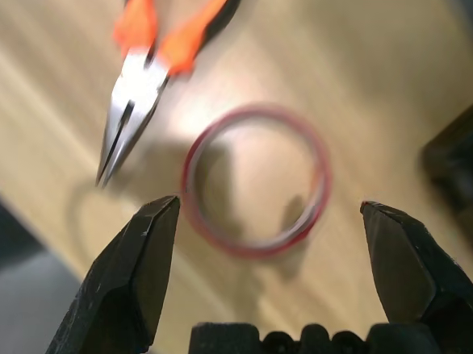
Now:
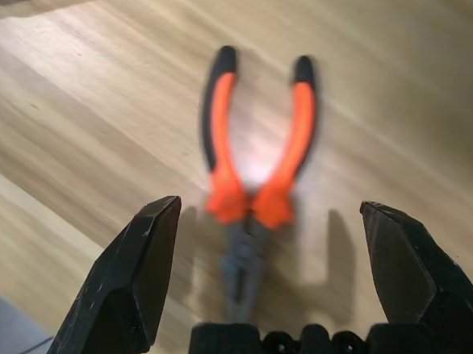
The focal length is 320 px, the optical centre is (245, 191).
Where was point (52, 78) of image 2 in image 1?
out of view
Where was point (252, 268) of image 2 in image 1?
[140, 103]
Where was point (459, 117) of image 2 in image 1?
[359, 37]
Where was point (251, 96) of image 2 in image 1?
out of view
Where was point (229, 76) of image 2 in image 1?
out of view
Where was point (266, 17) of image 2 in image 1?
out of view
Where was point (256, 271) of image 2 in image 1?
[143, 107]
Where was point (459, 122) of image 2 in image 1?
[357, 42]
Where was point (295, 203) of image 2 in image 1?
[198, 60]
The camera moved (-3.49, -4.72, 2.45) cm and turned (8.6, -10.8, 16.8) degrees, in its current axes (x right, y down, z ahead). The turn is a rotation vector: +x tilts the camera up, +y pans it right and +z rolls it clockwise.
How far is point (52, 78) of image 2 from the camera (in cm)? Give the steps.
Match in image 1: out of view, so can't triangulate
Estimated depth ≈ 17.8 cm
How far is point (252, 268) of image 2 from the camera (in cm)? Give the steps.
Match in image 1: (140, 103)
Lens distortion: small
With the camera's turn undone = (140, 103) rotated by (-8.6, 10.8, -16.8) degrees = (192, 178)
Disparity in y = 178 - 268 = -90 px
Pixels from centre = 178 - 191 = -13 px
Depth = (focal length * move down - pixels from centre * move ahead) / disparity = (320 * (-4.72) - (-13) * 2.45) / (-90) = (-1510.4 - (-31.85)) / (-90) = -1478.55 / (-90) = 16.4 cm
